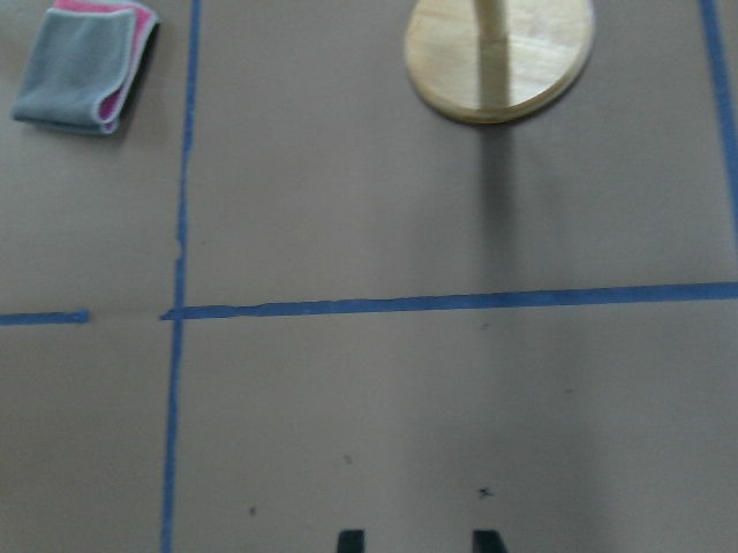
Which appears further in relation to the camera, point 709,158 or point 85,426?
point 85,426

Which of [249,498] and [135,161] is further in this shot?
[135,161]

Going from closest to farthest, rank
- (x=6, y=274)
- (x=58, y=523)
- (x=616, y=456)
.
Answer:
(x=616, y=456), (x=58, y=523), (x=6, y=274)

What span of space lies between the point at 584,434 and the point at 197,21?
465mm

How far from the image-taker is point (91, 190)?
483 mm

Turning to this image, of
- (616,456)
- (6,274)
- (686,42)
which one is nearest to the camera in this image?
(616,456)

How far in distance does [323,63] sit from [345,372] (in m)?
0.250

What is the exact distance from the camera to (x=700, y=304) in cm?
32.9

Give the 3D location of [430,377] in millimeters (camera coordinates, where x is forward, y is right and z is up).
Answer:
(368, 42, -71)

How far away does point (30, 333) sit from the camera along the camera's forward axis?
18.74 inches

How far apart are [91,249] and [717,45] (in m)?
0.509

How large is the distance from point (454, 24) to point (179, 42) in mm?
254

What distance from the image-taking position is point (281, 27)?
0.455m

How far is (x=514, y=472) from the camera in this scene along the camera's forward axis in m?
0.342

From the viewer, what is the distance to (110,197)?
47.6cm

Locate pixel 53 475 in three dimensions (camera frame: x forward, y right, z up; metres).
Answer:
(0.442, -0.264, -0.167)

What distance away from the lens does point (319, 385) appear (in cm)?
39.0

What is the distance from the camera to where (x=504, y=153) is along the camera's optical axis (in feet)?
1.248

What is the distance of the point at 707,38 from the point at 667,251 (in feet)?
0.489

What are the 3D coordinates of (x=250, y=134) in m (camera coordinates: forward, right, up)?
(0.445, -0.100, 0.117)

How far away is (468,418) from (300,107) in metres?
0.275

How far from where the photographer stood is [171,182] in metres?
0.460
